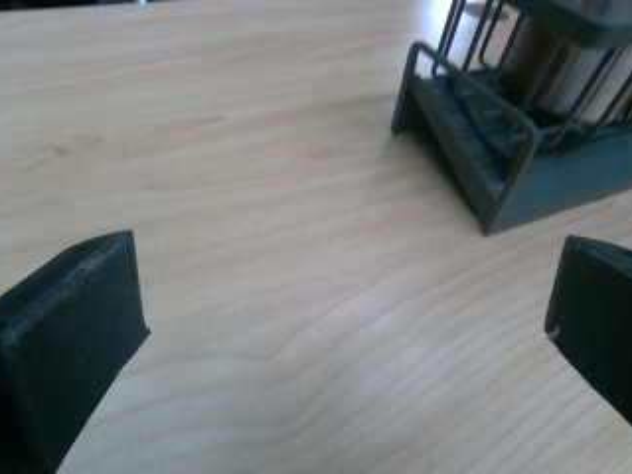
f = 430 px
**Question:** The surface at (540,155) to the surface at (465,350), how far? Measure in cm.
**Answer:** 12 cm.

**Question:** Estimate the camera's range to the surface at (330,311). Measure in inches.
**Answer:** 7 in.

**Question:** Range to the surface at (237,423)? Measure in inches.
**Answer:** 6 in.

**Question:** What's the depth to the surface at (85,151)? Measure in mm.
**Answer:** 232 mm.

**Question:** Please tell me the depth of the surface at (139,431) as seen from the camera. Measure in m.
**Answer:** 0.14 m.

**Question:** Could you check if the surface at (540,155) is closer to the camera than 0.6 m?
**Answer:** Yep.

